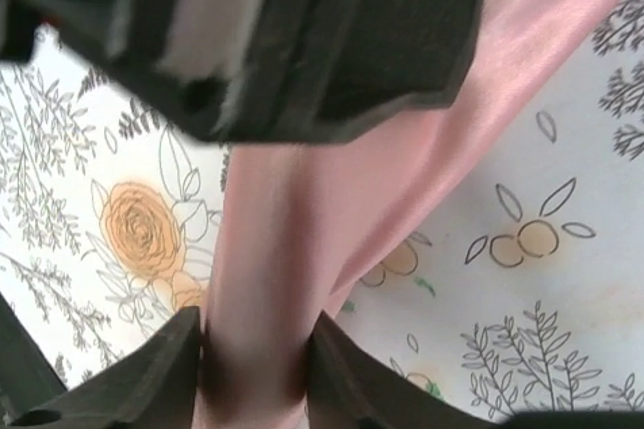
> How far left/right must the TCP travel to sit in line with the glossy pink cloth @ (x=314, y=215)? Answer in meters. Use signs: + is right.
0.014
> Can you tell how far the glossy pink cloth @ (x=314, y=215) is from the camera? Answer in meters.
0.118
